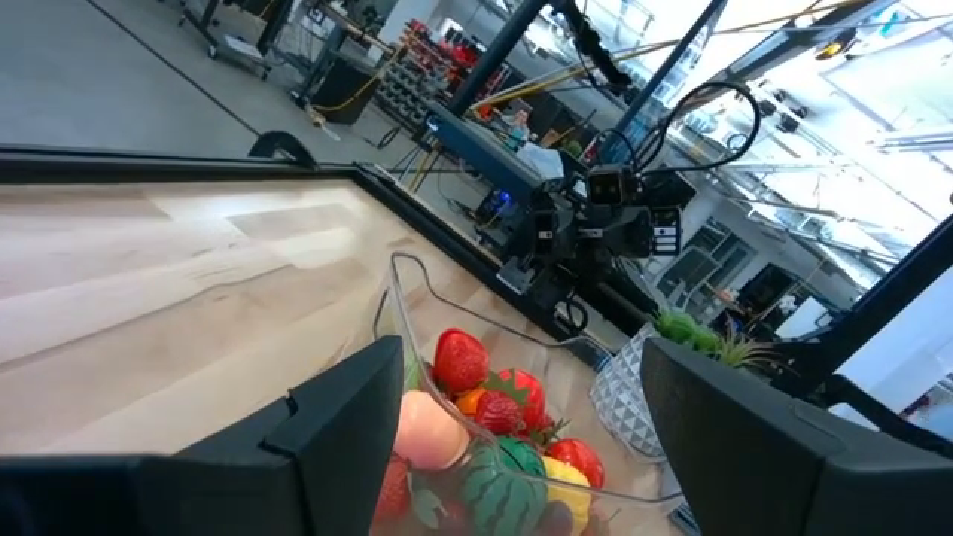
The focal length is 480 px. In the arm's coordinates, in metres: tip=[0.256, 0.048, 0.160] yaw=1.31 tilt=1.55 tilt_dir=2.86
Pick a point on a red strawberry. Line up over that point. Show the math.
Red strawberry: at (392, 508)
Going straight down, the gripper lands: below the image
Error right in the image ≈ 0.040 m
Error up in the image ≈ 0.091 m
Image right, in the arm's axes = (cos(yaw), sin(yaw)) = (cos(1.31), sin(1.31)) = (0.258, 0.966)
Image up, in the arm's axes = (-sin(yaw), cos(yaw)) = (-0.966, 0.258)
Move = error right * image right + error up * image up = 0.040 * (0.258, 0.966) + 0.091 * (-0.966, 0.258) = (-0.078, 0.062) m
New position = tip + move = (0.256, 0.048) + (-0.078, 0.062) = (0.178, 0.110) m
Distance to move = sqrt((-0.078)^2 + 0.062^2) = 0.100 m
Already lined up (within 0.02 m)? 0.100 >= 0.02, so no
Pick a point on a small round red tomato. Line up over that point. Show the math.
Small round red tomato: at (571, 451)
Going straight down, the gripper lands: below the image
Error right in the image ≈ 0.153 m
Error up in the image ≈ 0.176 m
Image right, in the arm's axes = (cos(yaw), sin(yaw)) = (cos(1.31), sin(1.31)) = (0.258, 0.966)
Image up, in the arm's axes = (-sin(yaw), cos(yaw)) = (-0.966, 0.258)
Move = error right * image right + error up * image up = 0.153 * (0.258, 0.966) + 0.176 * (-0.966, 0.258) = (-0.131, 0.193) m
New position = tip + move = (0.256, 0.048) + (-0.131, 0.193) = (0.125, 0.241) m
Distance to move = sqrt((-0.131)^2 + 0.193^2) = 0.233 m
Already lined up (within 0.02 m)? 0.233 >= 0.02, so no
